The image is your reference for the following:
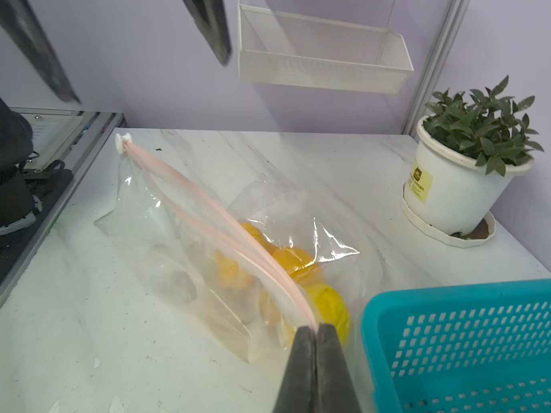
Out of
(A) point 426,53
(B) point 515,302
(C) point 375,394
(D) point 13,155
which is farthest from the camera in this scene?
(A) point 426,53

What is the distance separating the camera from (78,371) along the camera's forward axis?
277 mm

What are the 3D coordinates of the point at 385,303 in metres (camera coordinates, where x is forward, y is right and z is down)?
(0.216, 0.091, 0.074)

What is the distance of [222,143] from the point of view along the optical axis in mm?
584

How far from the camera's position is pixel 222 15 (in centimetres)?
13.2

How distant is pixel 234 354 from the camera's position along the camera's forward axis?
0.950 feet

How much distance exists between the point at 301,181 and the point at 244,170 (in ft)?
0.36

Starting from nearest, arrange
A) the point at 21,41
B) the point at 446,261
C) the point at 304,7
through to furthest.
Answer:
the point at 21,41 < the point at 446,261 < the point at 304,7

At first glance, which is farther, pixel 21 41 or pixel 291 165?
pixel 291 165

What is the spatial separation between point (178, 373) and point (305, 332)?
0.24m

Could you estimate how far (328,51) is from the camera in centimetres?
56.4

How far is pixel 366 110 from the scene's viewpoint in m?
0.69

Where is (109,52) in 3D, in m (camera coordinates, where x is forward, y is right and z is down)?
(0.569, -0.324, -0.288)

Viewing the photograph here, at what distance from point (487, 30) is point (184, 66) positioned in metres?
0.65

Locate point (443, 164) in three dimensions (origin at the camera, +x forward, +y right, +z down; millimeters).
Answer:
(358, 244, -57)

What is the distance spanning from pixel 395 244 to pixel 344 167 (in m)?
0.21

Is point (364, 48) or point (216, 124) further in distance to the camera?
point (216, 124)

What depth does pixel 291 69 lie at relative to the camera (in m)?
0.46

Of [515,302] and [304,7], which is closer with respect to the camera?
[515,302]

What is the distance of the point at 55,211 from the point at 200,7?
1.277 ft

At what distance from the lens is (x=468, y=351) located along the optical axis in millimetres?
258

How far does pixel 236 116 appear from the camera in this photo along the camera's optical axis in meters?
0.67

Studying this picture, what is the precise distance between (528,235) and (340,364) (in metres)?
0.57
